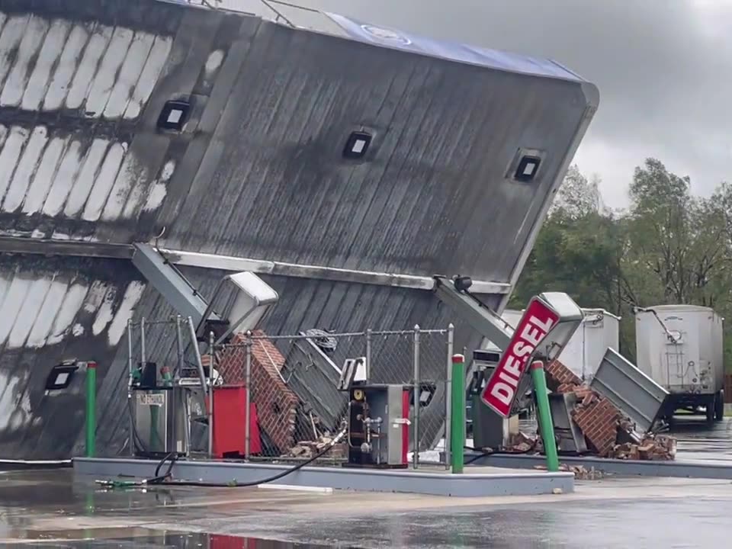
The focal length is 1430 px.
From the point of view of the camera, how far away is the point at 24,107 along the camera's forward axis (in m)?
18.5

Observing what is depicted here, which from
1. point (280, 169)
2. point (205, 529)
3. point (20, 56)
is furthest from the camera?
point (280, 169)

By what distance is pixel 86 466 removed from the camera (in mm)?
20279

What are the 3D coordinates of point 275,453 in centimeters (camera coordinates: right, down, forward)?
(-122, 241, 1928)

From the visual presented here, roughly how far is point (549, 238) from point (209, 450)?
5225 cm

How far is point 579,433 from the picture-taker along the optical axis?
2184 centimetres

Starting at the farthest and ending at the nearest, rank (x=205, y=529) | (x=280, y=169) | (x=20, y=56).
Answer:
(x=280, y=169), (x=20, y=56), (x=205, y=529)

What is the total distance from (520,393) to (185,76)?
7224mm

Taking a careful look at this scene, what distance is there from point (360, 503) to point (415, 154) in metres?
9.52

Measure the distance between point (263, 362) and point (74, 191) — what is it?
11.7ft

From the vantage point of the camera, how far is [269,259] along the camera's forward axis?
2283 centimetres

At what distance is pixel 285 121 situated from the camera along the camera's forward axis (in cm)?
2132

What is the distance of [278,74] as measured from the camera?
813 inches

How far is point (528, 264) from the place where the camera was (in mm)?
71502

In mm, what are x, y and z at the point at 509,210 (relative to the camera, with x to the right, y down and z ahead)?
(2621, -1175, 26124)

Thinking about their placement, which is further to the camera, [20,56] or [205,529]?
[20,56]

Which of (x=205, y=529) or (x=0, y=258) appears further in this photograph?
(x=0, y=258)

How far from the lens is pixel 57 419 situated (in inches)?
863

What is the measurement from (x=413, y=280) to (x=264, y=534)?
1358 cm

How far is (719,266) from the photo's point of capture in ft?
220

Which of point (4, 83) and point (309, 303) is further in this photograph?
point (309, 303)

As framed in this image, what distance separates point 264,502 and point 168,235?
7.06 meters

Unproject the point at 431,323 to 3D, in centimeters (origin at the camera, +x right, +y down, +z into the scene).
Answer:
(121, 90, 2625)
